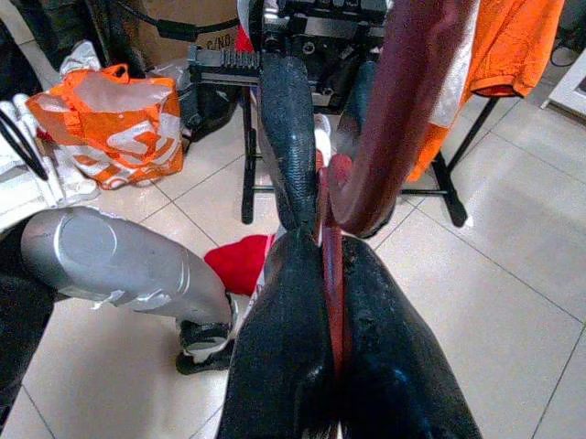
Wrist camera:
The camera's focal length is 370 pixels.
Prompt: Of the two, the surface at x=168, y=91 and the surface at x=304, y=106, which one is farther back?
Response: The surface at x=168, y=91.

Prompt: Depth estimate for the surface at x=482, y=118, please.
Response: Approx. 1.01m.

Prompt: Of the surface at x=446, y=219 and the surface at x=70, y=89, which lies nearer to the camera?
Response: The surface at x=70, y=89.

